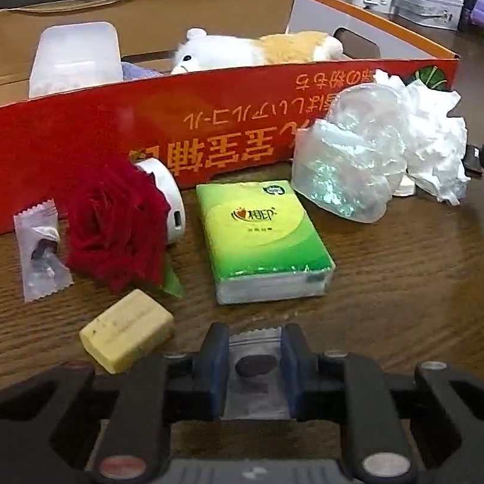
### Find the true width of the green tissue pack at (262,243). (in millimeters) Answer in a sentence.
To fit around the green tissue pack at (262,243), the fingers should spread 50 mm.

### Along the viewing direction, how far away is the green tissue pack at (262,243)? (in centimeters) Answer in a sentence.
The green tissue pack at (262,243) has a depth from the camera of 19.3 cm.

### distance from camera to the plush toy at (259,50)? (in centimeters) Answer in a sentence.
The estimated depth of the plush toy at (259,50) from the camera is 29.5 cm.

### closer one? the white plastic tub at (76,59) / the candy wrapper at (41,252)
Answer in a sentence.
Checking the white plastic tub at (76,59) against the candy wrapper at (41,252), the one with less depth is the candy wrapper.

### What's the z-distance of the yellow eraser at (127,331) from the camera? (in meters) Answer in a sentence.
The camera is separated from the yellow eraser at (127,331) by 0.160 m.

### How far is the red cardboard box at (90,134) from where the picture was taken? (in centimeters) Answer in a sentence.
The red cardboard box at (90,134) sits 19.8 cm from the camera.

